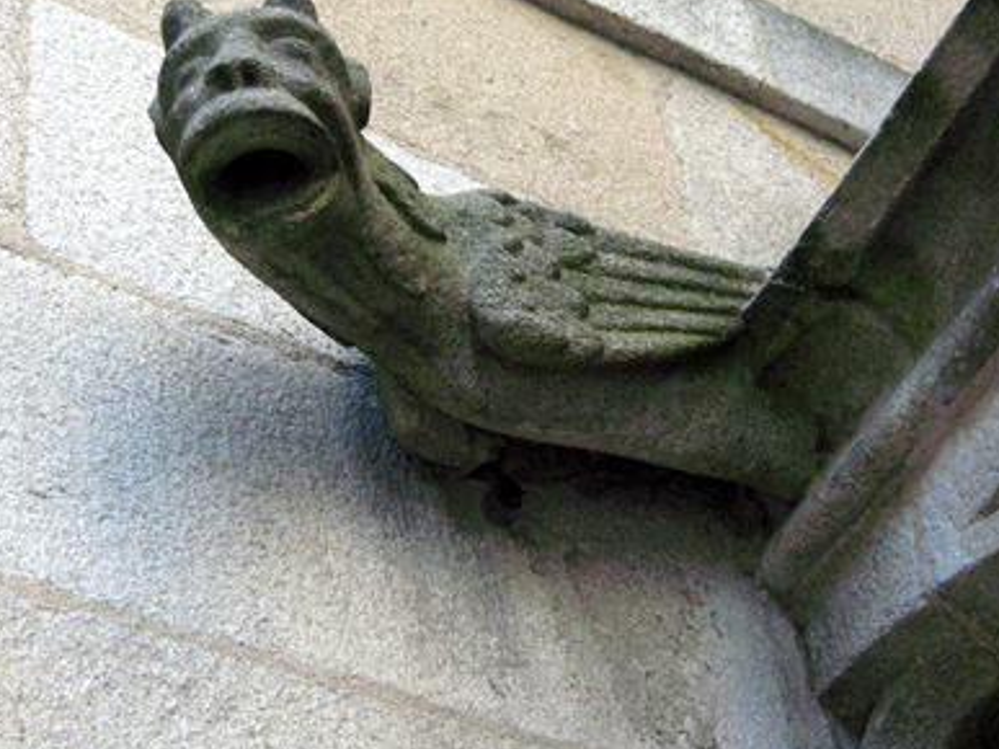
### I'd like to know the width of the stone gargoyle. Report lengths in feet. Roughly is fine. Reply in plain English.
In reality, the stone gargoyle is 1 foot wide.

